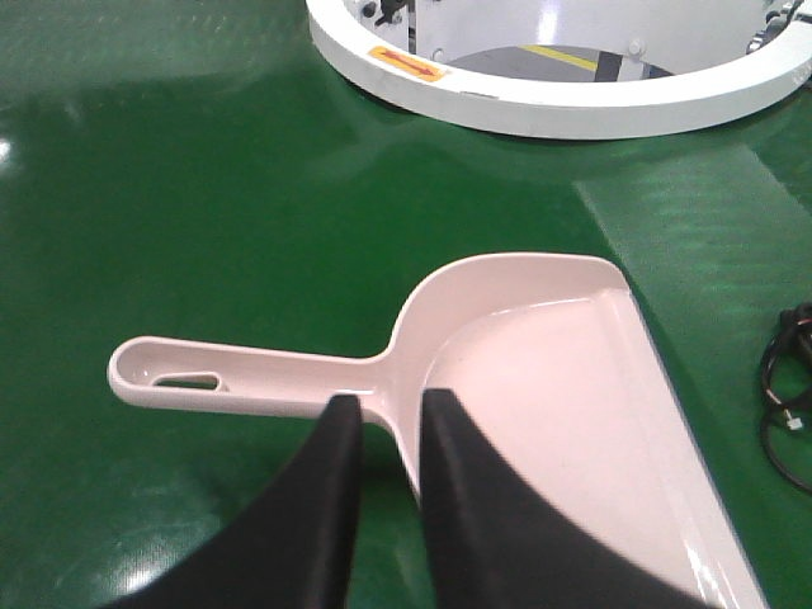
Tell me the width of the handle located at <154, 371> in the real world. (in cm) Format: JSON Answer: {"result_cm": 3.0}
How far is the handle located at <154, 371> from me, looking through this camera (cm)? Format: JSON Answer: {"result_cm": 28.3}
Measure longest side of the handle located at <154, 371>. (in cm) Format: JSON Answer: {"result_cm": 12.3}
